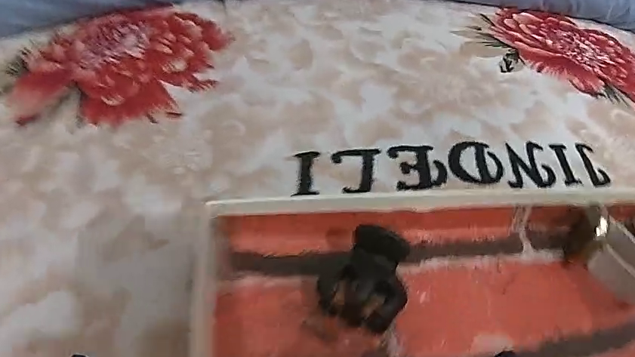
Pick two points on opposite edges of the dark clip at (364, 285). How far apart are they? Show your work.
Physical size ~ 5.5 cm
Edge pixels: (346, 324), (391, 231)
Size in the image = sqrt((391 - 346)**2 + (324 - 231)**2) = 103 px
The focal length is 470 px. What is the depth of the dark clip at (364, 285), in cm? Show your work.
Distance = focal length * physical size / size in the image = 470 * 5.5 / 103 = 25.1 cm
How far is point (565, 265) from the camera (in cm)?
27.6
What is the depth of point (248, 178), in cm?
33.2
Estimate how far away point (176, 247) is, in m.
0.288
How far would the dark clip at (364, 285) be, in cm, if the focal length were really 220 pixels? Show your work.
Distance = focal length * physical size / size in the image = 220 * 5.5 / 103 = 11.7 cm
